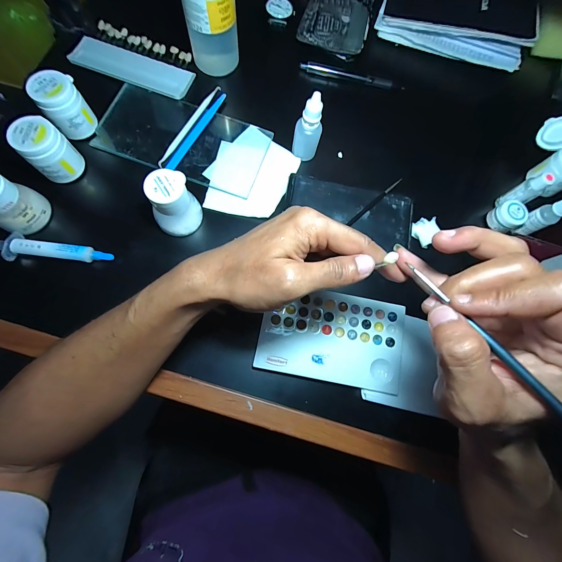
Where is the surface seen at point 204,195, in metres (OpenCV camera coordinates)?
(-0.090, -0.100, 0.328)

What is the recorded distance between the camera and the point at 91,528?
0.802 m

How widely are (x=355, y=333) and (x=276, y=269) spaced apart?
6.27 inches

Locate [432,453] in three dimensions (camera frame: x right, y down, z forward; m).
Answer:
(0.143, 0.164, 0.263)

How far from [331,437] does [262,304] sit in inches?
6.92

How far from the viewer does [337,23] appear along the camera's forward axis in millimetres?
368

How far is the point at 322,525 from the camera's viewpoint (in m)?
0.386

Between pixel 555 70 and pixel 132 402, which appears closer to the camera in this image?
pixel 132 402

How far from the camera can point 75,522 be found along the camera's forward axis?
785 mm

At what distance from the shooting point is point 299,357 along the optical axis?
285mm

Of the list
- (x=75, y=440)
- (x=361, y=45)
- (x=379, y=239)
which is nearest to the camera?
(x=75, y=440)

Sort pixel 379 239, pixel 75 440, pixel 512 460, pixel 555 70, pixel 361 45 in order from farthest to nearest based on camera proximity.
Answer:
pixel 555 70
pixel 361 45
pixel 379 239
pixel 75 440
pixel 512 460

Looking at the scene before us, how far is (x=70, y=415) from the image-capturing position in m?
0.210

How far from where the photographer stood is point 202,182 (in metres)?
0.327

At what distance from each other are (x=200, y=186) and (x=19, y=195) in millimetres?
173

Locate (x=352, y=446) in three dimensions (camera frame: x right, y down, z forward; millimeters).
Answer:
(71, 164, 275)

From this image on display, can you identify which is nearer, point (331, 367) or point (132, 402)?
point (132, 402)

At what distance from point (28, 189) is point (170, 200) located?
0.153m

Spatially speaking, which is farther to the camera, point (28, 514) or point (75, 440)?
point (75, 440)

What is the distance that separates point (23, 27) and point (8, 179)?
0.420m

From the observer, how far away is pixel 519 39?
0.378 metres

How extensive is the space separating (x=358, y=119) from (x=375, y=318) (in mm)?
302

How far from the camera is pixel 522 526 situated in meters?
0.207
